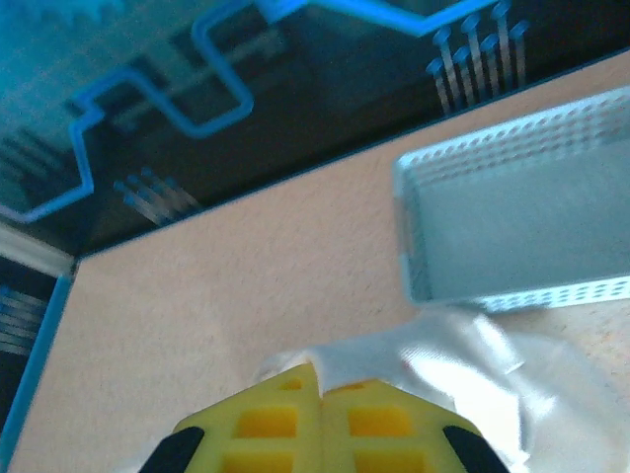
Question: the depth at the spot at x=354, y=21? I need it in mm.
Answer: In camera coordinates, the spot at x=354, y=21 has a depth of 492 mm.

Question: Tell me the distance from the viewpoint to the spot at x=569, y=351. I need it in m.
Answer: The distance from the camera to the spot at x=569, y=351 is 0.376 m.

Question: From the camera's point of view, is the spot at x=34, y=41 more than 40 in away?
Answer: No.

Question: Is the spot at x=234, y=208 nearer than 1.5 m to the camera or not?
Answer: Yes.

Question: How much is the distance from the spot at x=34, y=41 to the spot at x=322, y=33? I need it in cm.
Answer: The actual distance between the spot at x=34, y=41 and the spot at x=322, y=33 is close to 37.6 cm.

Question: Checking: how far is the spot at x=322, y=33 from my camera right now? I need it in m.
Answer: The z-distance from the camera to the spot at x=322, y=33 is 0.504 m.

